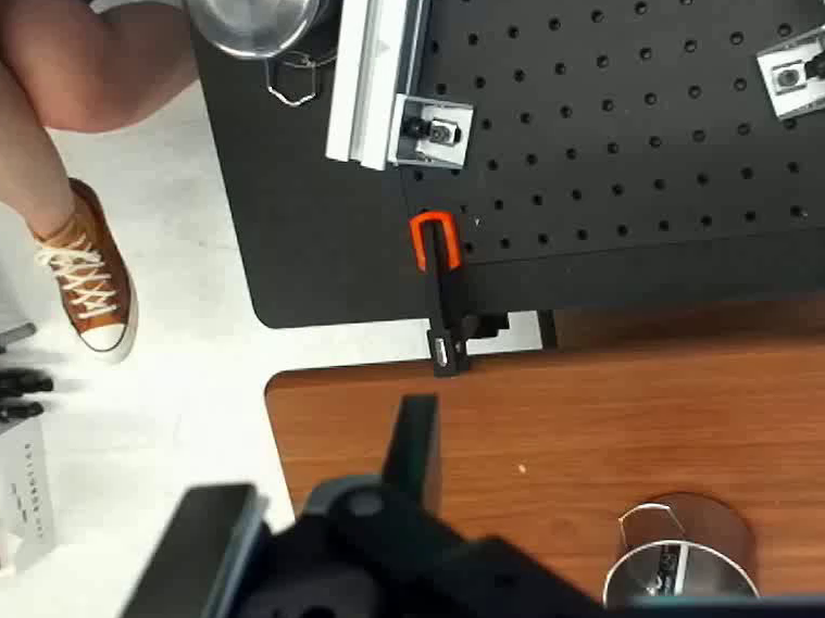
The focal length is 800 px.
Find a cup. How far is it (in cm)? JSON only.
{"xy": [710, 526], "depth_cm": 49.5}
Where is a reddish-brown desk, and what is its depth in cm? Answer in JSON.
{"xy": [749, 425], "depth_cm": 50.9}
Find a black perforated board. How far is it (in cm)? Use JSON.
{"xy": [586, 78], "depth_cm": 48.5}
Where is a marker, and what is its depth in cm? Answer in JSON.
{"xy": [671, 571], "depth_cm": 47.1}
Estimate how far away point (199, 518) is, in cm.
10.7
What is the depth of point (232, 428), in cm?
173.1
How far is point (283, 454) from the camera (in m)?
0.615
